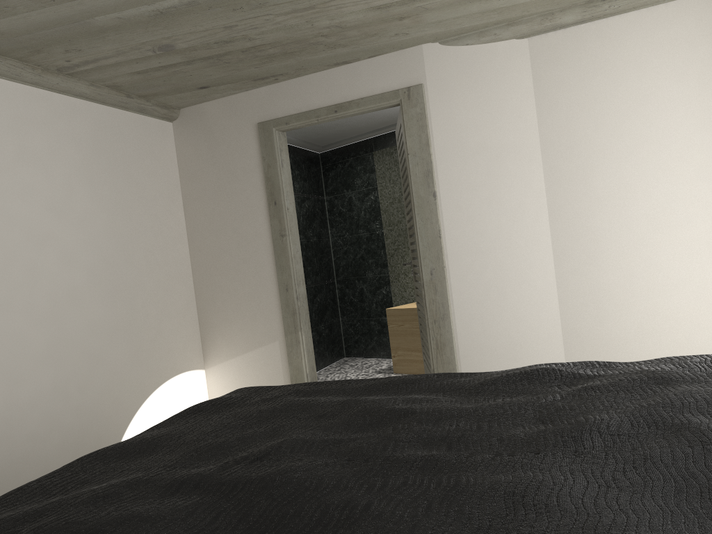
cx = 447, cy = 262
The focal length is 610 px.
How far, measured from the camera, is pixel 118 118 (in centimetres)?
467

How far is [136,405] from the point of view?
14.8ft

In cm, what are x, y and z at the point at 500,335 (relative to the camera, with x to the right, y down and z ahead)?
(38, 52, 431)

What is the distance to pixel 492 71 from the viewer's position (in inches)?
166

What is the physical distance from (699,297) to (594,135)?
1.25 m

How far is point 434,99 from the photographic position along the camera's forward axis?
433 centimetres

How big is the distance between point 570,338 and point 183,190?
11.6 ft

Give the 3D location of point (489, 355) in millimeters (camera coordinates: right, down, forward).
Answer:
(304, 665, 4337)

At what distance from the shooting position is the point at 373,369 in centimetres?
718

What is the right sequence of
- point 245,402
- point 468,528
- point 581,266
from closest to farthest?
point 468,528 → point 245,402 → point 581,266

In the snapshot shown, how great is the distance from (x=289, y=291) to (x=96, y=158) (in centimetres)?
169

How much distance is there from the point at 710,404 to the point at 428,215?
2864 mm

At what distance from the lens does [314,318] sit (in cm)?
753

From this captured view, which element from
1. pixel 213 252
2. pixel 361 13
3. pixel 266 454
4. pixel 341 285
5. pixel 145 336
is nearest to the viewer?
pixel 266 454

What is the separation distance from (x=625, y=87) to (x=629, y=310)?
57.4 inches

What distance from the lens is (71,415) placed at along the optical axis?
396cm

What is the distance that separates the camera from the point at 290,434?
6.51 ft

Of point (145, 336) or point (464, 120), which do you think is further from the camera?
point (145, 336)

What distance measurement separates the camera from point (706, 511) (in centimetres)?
118

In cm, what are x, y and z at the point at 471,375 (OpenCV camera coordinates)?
(11, 49, 262)

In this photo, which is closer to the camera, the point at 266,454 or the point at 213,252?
the point at 266,454

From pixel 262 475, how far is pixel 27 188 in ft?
10.7
